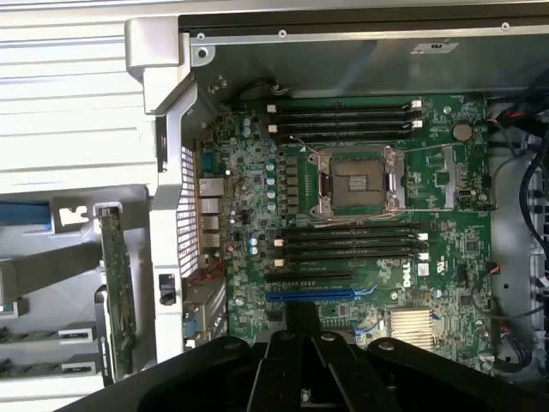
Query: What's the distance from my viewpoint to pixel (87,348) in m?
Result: 0.372
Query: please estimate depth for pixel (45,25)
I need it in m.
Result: 0.374
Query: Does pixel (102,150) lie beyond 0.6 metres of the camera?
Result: No
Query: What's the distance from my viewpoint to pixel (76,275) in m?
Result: 0.341
